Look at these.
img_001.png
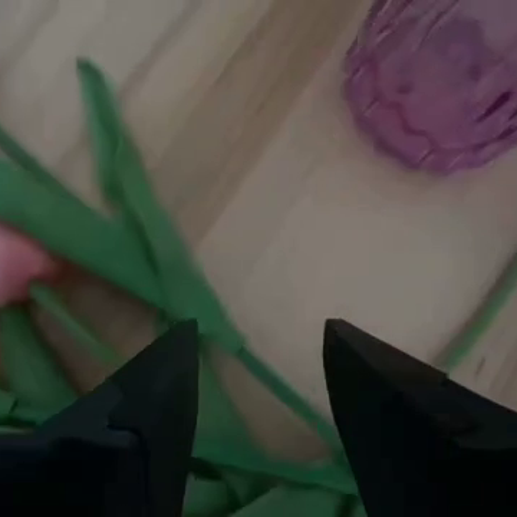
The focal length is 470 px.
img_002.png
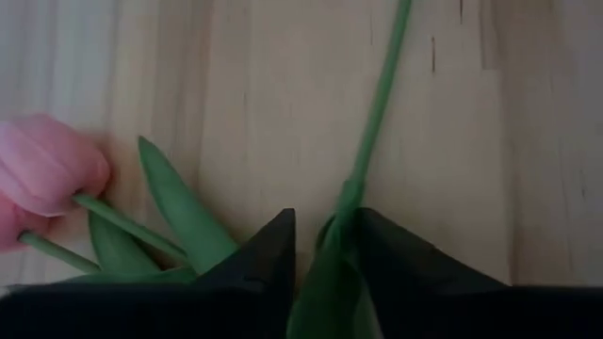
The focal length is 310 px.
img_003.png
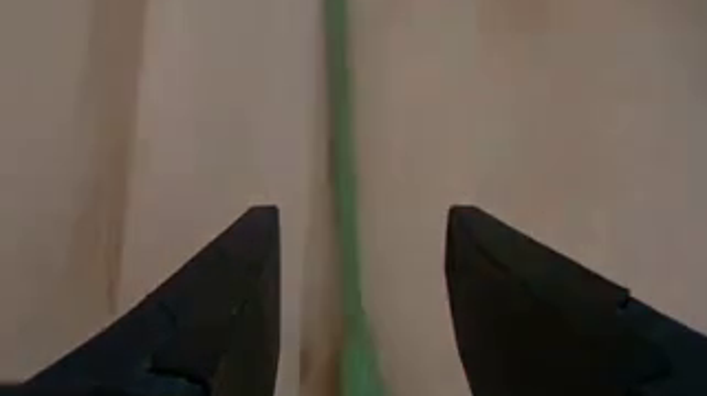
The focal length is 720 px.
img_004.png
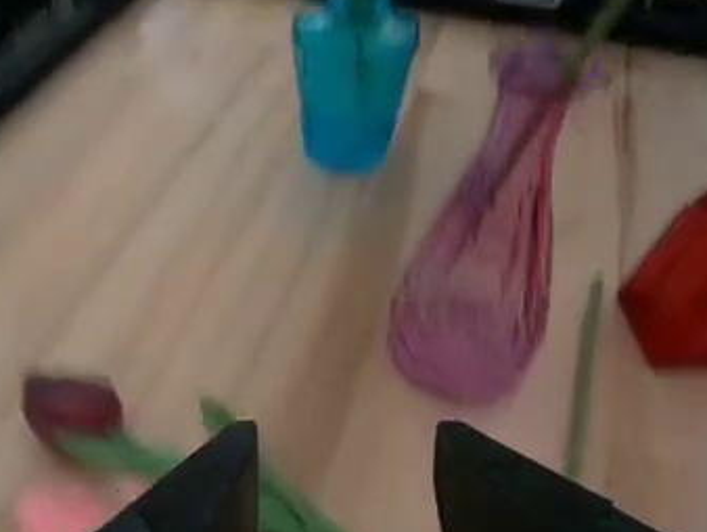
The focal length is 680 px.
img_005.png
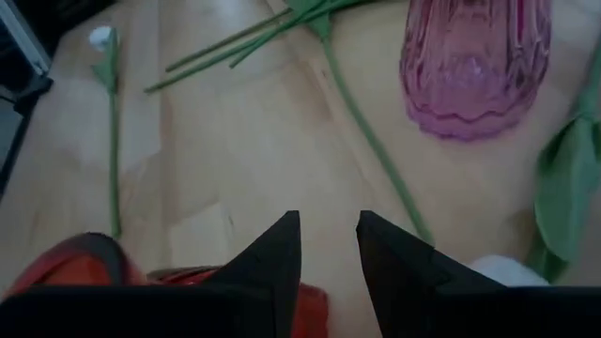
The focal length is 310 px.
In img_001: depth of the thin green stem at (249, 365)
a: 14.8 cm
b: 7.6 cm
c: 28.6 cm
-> a
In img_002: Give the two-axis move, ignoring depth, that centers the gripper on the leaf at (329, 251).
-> 0.1 cm left and 0.5 cm down
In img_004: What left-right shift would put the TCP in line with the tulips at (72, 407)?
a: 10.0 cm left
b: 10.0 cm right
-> a
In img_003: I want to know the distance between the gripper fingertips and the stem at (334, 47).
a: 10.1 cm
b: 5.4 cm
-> a
